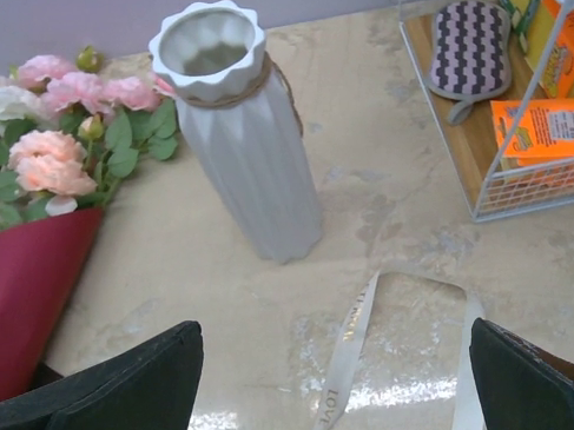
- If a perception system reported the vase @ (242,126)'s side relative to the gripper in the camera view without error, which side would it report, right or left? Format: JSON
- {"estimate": "left"}
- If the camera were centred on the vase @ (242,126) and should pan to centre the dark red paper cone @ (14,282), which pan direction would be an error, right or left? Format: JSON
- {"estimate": "right"}
